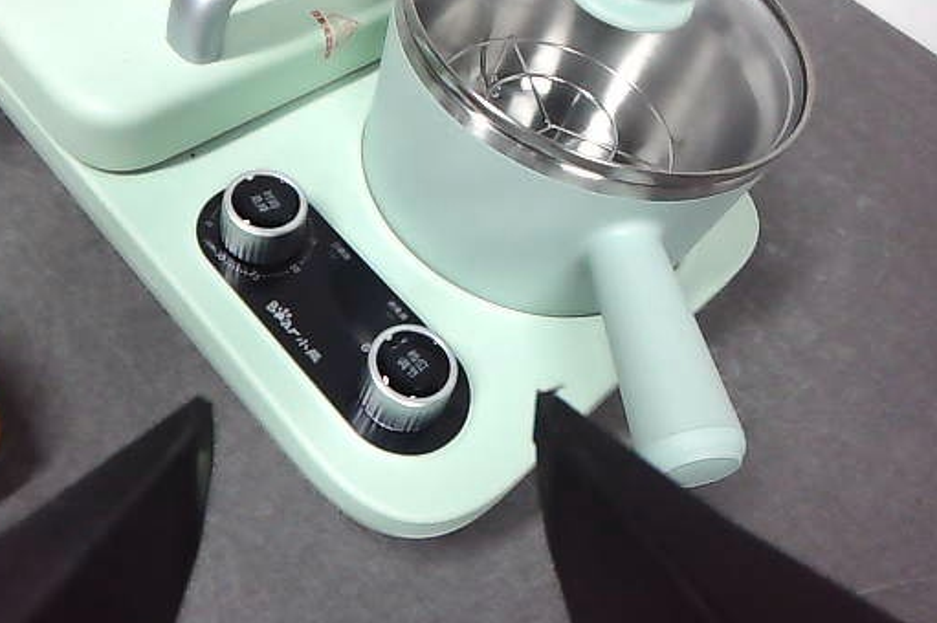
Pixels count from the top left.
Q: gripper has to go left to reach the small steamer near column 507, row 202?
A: no
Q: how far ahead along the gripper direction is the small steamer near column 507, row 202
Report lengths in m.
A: 0.169 m
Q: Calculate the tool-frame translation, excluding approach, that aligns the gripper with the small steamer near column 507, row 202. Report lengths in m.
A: right: 0.047 m, down: 0.026 m
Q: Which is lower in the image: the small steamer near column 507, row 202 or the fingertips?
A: the fingertips
